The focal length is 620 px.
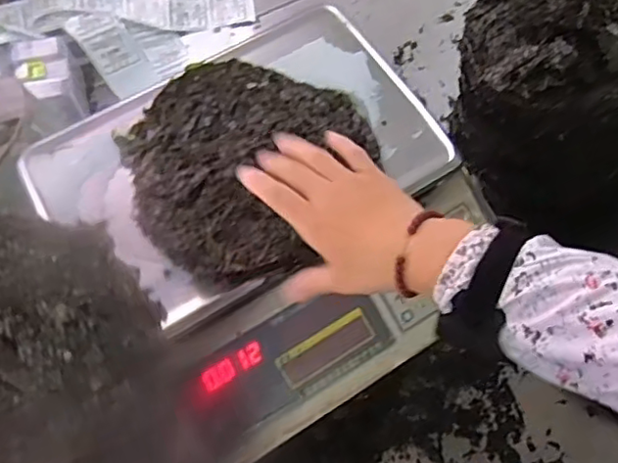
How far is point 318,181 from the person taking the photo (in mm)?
459

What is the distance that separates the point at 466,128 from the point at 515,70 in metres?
0.162

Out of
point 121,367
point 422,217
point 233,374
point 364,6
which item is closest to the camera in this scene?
point 121,367

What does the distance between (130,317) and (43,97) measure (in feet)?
2.268

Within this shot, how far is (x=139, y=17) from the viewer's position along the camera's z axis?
3.432ft

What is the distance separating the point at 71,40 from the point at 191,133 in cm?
53.1

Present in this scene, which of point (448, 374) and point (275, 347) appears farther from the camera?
point (448, 374)

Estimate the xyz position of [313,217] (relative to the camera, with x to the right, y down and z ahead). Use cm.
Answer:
(0.6, -0.9, 44.2)

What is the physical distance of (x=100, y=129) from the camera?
0.597 metres

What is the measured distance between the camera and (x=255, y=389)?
1.778ft

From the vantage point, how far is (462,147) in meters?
0.674

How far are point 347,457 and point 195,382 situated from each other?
0.255 meters

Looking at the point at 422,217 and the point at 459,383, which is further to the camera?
the point at 459,383

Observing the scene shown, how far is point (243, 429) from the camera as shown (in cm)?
53.3

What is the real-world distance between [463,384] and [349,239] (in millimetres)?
371

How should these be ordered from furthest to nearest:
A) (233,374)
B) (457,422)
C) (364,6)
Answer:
(364,6)
(457,422)
(233,374)

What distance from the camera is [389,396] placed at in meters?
0.720

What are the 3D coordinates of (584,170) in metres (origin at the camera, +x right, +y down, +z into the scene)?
(0.281, -0.062, 0.593)

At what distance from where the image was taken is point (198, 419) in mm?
526

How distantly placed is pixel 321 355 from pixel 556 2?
1.244 ft

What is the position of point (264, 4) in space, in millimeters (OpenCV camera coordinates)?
(-64, -376, 1079)

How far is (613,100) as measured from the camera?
1.603 feet

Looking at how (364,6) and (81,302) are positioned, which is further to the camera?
(364,6)
